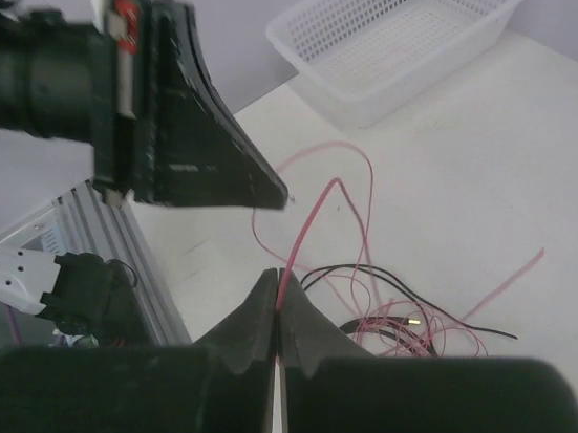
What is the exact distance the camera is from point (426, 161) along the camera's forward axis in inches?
23.89

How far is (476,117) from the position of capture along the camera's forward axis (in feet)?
2.068

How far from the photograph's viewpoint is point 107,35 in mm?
175

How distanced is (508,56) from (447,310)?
457 mm

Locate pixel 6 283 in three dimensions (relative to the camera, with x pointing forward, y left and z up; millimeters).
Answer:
(415, 296, -70)

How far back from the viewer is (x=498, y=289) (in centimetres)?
48.4

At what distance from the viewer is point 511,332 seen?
0.455 metres

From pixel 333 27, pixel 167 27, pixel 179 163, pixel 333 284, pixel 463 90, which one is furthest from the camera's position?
pixel 333 27

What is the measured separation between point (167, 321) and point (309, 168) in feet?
1.031

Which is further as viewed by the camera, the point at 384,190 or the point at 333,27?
the point at 333,27

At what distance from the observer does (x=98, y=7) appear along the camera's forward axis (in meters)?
0.170

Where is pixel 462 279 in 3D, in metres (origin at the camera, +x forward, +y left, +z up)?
(0.500, -0.212, -0.077)

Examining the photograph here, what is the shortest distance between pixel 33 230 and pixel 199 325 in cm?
40.5

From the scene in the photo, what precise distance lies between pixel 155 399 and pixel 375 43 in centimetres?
82.5

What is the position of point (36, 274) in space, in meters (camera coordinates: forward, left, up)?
(0.434, 0.276, -0.063)

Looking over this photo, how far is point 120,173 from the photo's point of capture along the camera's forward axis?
0.663 feet

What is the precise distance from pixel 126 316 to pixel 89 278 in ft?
0.314

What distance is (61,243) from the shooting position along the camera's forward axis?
688 mm

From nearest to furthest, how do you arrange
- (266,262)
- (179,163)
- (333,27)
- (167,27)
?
(167,27) < (179,163) < (266,262) < (333,27)

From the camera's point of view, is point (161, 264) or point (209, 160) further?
point (161, 264)

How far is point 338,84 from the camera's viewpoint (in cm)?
73.1

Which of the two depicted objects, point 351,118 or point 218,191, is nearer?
point 218,191
